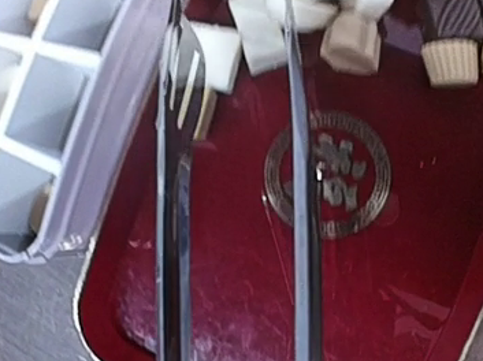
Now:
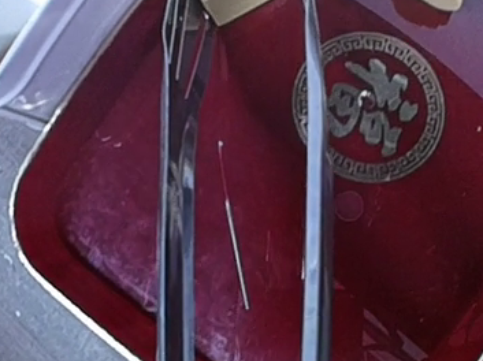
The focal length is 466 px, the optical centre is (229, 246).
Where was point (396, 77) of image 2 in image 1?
[342, 144]
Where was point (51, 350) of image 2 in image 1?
out of view
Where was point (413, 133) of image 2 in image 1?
[367, 185]
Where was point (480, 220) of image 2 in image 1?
[442, 239]
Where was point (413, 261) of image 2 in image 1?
[394, 287]
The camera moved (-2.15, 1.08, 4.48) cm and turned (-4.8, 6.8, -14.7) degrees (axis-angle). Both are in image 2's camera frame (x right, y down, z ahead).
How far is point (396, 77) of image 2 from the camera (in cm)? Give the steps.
Match in image 1: (342, 144)
Lens distortion: too large to triangulate
Estimated depth ≈ 15.0 cm
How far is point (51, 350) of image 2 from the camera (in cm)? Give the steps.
Match in image 1: out of view, so can't triangulate
Estimated depth ≈ 18.0 cm
